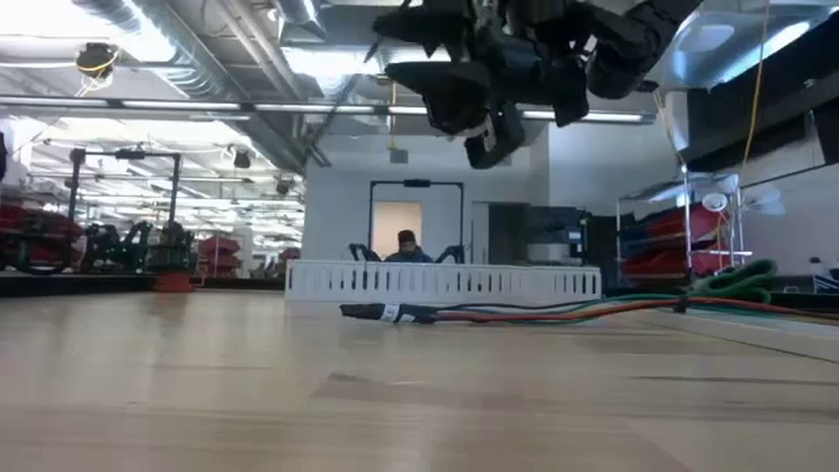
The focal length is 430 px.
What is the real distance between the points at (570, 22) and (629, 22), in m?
0.05
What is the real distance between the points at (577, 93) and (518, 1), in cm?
10.5
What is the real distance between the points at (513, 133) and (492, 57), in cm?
8.8
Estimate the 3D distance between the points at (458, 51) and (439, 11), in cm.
4.1
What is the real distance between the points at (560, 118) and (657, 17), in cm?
11.6
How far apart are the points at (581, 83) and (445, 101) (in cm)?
14.9
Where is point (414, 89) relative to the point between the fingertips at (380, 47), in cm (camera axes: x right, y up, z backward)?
2.6, -2.8, -1.2
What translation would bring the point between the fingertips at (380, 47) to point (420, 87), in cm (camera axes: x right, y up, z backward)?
3.0, -2.7, -0.9
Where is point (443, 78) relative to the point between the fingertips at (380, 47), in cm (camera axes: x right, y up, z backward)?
4.8, -2.4, 0.2
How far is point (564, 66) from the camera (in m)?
0.39
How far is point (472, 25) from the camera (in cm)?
36.3
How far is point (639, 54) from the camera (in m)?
0.38
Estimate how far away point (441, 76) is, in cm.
32.7
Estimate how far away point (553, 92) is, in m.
0.40
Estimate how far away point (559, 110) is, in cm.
43.6
